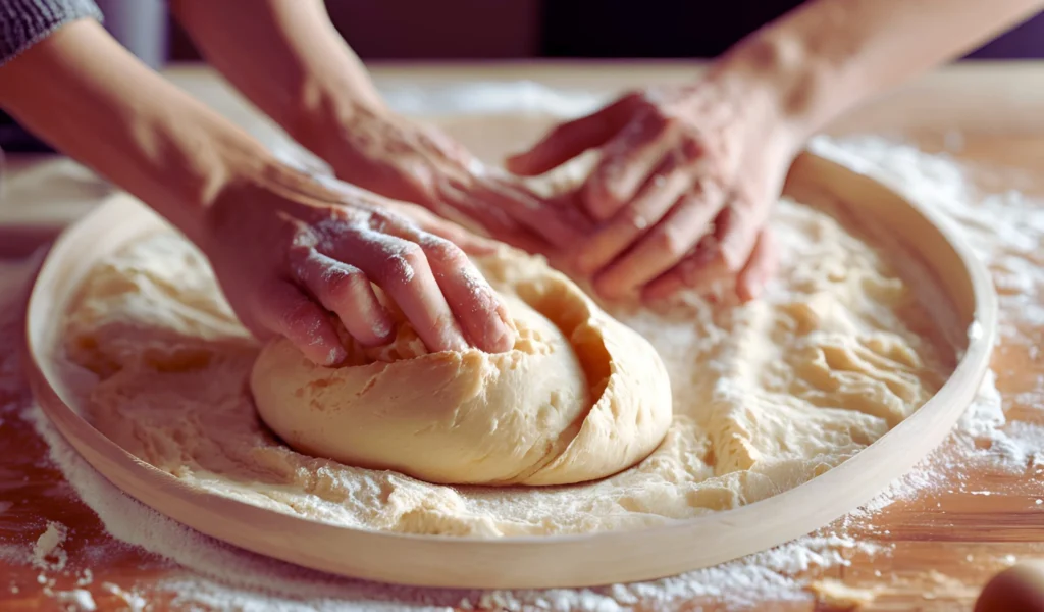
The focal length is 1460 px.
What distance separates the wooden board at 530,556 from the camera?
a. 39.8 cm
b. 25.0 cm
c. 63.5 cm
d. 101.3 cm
c. 63.5 cm
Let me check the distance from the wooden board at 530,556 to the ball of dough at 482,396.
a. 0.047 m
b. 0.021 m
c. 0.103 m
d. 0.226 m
c. 0.103 m
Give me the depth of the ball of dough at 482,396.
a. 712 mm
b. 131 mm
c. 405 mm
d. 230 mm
a. 712 mm
